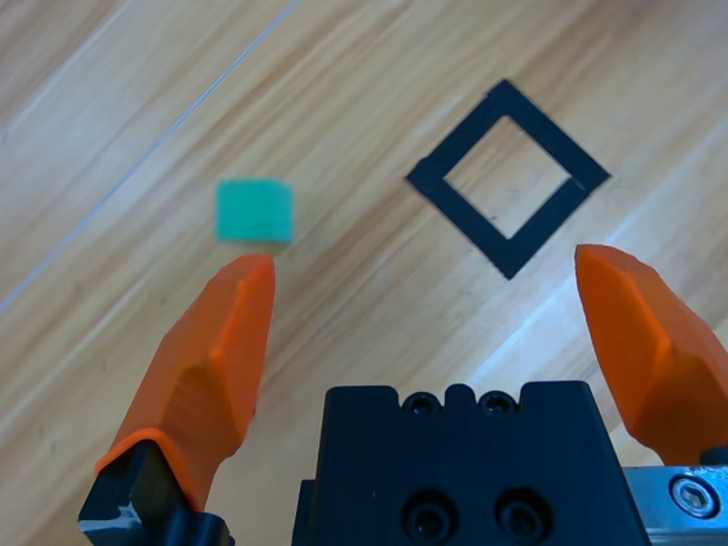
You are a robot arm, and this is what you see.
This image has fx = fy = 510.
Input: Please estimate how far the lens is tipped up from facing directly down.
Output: around 9 deg
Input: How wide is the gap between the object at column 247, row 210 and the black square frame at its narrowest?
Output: around 8.1 cm
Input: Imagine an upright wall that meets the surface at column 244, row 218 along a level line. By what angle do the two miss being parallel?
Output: around 89 deg
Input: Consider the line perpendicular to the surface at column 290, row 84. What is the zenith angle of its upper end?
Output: around 0 deg
